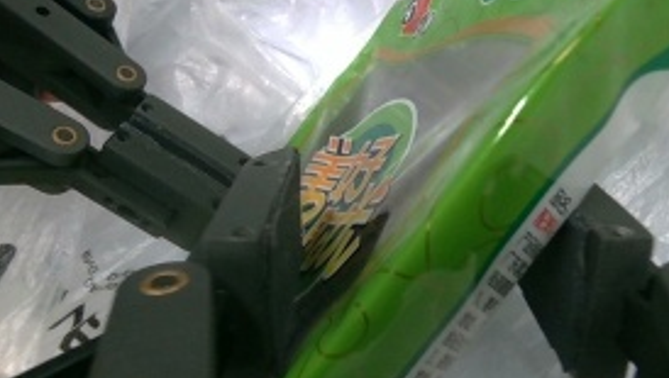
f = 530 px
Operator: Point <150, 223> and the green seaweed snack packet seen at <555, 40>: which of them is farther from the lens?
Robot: Point <150, 223>, it's more distant.
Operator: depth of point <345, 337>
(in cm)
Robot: The camera is 7.5cm from point <345, 337>.
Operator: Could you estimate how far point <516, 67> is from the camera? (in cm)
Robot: I'd say 7.3cm.
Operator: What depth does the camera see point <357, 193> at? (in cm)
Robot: It's roughly 9.5cm from the lens.
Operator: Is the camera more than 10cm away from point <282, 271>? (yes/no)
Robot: no
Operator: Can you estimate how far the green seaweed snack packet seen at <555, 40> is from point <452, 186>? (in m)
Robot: Around 0.024m.
